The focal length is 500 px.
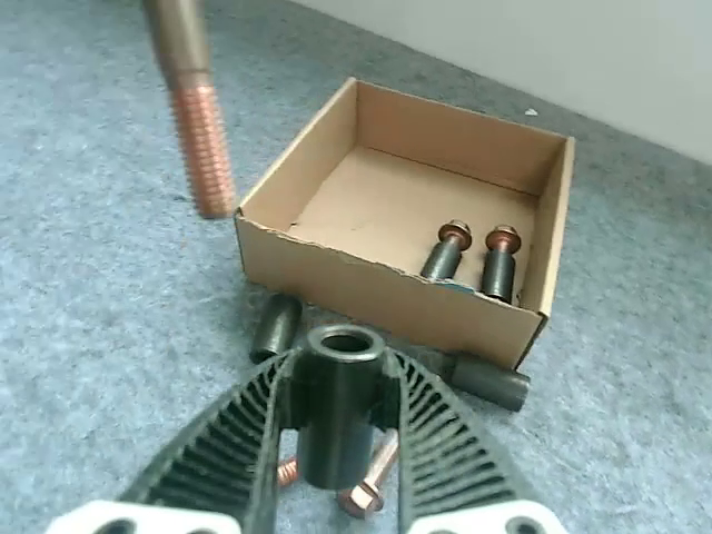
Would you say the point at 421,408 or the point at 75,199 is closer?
the point at 421,408

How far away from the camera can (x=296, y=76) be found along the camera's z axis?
0.44m

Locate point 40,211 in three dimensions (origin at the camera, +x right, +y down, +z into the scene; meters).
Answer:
(-0.198, -0.033, 0.304)

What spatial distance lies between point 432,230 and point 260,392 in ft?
0.76

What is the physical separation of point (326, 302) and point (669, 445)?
0.18 metres

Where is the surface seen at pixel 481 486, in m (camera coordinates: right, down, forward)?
(0.018, 0.034, 0.079)

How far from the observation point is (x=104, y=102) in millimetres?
390

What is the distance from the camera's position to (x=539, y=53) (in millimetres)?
431

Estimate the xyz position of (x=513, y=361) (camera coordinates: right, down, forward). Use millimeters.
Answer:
(70, 45, 243)

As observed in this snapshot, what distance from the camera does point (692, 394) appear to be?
10.00 inches

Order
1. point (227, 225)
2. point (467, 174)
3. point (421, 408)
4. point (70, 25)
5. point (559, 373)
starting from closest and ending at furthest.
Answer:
point (421, 408)
point (559, 373)
point (227, 225)
point (467, 174)
point (70, 25)

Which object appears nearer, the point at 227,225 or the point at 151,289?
the point at 151,289

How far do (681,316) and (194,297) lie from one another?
0.27 meters

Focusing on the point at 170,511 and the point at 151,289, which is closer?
the point at 170,511

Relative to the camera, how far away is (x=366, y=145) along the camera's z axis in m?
0.37

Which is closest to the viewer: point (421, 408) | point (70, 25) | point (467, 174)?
point (421, 408)

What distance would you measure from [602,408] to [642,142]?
0.868 feet

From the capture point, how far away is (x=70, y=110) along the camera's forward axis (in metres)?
0.38

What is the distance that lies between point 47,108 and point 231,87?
138 mm

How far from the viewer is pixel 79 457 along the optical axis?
208 mm

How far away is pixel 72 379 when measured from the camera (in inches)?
9.11

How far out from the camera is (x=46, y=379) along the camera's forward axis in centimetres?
23.0

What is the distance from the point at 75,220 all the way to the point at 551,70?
384 millimetres
